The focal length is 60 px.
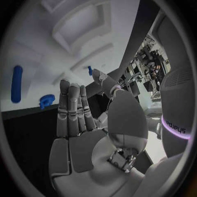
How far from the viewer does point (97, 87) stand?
1.448ft

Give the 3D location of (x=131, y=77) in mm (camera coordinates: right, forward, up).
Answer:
(788, 1088, 372)

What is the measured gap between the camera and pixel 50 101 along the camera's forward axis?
0.16m

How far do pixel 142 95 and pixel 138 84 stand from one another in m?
0.58

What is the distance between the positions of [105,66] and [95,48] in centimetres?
9.0

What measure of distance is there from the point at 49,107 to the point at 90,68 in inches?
13.66

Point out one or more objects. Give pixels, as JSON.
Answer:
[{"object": "blue bar", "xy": [16, 84]}]

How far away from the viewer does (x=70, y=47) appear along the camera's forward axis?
0.07 meters

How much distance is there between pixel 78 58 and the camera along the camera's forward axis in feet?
0.33

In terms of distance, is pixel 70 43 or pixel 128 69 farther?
pixel 128 69

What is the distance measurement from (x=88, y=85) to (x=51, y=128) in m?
0.65

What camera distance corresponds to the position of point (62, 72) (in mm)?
111

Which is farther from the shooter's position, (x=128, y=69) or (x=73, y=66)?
(x=128, y=69)

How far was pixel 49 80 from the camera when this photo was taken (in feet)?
0.33

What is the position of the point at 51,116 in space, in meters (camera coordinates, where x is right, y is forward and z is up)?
(-0.601, 0.569, -0.198)

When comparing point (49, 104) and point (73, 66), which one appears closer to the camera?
point (73, 66)

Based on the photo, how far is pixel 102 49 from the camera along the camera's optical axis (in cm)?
10.4

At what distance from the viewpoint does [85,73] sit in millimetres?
161
